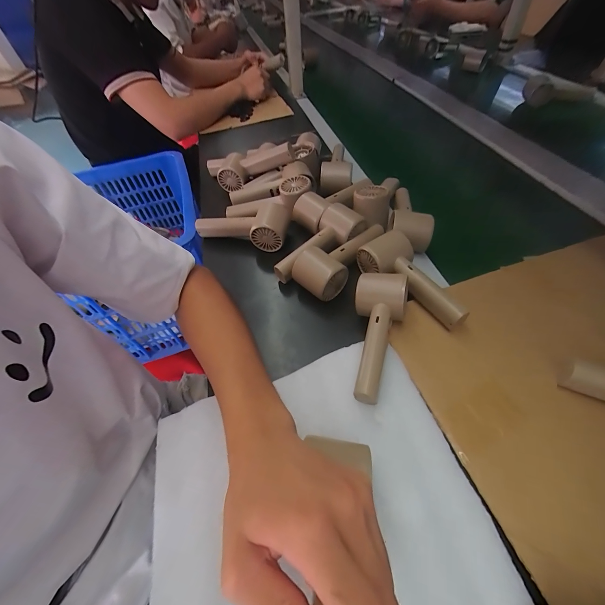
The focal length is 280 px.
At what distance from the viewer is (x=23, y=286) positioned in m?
0.201

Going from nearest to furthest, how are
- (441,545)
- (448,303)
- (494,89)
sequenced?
(441,545)
(448,303)
(494,89)

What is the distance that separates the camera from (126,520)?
31.2 cm

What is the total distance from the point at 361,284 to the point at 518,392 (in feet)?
0.647

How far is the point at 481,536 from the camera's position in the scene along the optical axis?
226 mm

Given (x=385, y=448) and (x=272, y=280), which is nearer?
(x=385, y=448)

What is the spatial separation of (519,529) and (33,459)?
14.71 inches

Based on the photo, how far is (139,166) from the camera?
0.719 metres

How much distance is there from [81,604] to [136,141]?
0.910m

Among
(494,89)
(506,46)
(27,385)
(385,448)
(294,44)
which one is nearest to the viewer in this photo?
(27,385)

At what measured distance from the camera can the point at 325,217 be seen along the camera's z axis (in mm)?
438

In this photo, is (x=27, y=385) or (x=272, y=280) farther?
(x=272, y=280)

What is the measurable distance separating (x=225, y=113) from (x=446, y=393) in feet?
2.991

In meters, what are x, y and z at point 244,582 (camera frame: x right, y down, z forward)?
(-0.028, 0.138, 0.138)

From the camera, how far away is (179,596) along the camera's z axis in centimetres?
22.4

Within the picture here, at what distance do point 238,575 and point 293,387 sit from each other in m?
0.185

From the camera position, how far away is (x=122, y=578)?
0.298m

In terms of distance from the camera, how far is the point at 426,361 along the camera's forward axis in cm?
32.2

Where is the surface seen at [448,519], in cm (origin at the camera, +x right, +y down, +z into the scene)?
(12.2, 18.1, 23.5)

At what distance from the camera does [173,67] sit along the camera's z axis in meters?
0.964

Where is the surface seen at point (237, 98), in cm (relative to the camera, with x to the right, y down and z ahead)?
(-19.1, -60.4, 83.2)

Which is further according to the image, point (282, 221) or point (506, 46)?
point (506, 46)

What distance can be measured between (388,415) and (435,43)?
151.4 cm
